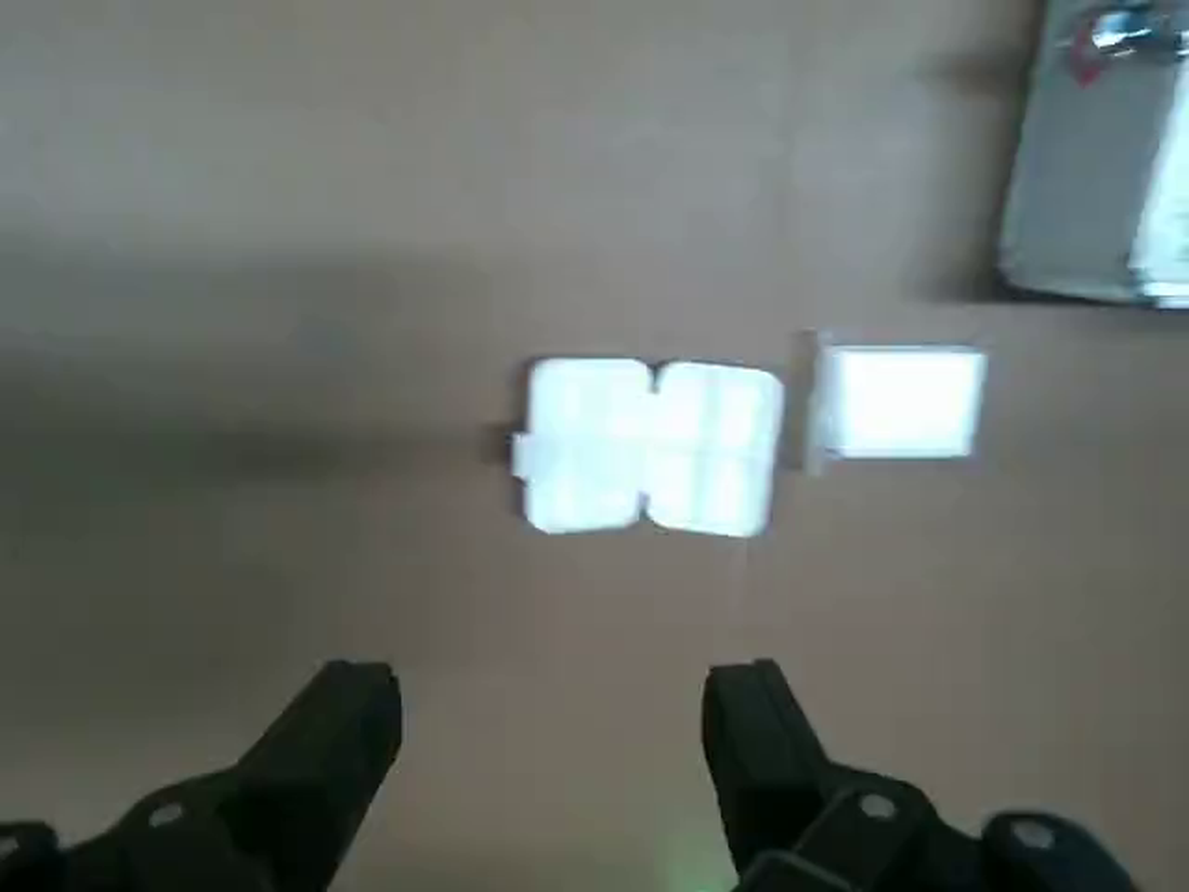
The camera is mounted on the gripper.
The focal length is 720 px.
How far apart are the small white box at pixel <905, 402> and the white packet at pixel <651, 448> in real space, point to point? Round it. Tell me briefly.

Just about 0.16 metres.

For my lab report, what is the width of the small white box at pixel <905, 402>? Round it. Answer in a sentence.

It measures about 0.07 metres.

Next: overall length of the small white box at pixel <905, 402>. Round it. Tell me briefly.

Around 0.10 metres, longest side.

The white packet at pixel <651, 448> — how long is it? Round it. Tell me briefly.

0.17 metres or so.

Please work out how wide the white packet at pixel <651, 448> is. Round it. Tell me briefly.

About 0.11 metres, judging by the image.

